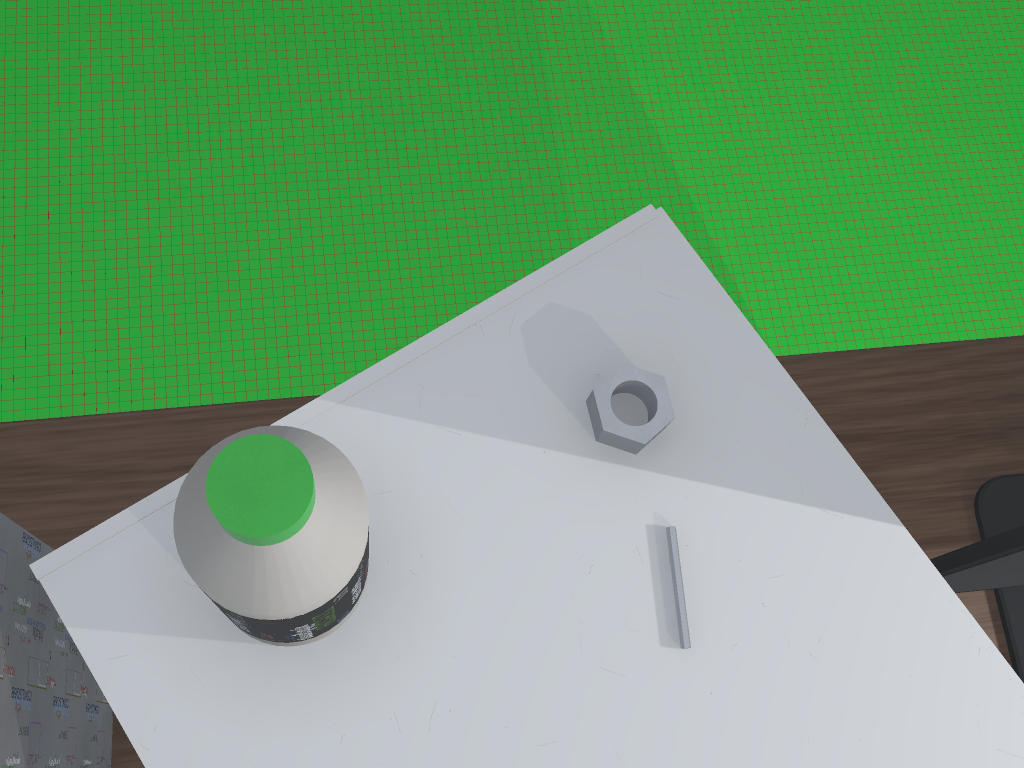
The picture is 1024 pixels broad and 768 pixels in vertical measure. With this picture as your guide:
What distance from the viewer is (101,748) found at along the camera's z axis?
0.660 metres

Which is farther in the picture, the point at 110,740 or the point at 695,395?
the point at 110,740

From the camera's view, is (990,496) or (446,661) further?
(990,496)

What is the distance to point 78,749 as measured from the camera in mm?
608

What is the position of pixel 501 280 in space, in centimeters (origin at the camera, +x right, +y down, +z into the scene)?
(-1.6, -16.3, 175.2)

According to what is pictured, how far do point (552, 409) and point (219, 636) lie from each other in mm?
166

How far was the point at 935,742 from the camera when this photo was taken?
1.508 ft

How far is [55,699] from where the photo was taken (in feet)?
1.853

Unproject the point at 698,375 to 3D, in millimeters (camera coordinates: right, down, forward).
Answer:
(84, -4, 500)

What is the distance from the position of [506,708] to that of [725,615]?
0.327ft

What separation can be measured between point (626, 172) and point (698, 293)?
1.369 metres

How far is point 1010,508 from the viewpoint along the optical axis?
0.803 m

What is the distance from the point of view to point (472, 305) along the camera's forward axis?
1.732 metres

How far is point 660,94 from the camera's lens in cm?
190.0

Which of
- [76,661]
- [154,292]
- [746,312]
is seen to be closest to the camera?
[76,661]

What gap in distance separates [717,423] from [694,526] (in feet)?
0.158

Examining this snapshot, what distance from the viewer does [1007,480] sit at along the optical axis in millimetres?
809

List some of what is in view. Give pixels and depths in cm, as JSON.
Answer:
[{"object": "bottle", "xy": [276, 533], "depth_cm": 31.1}]
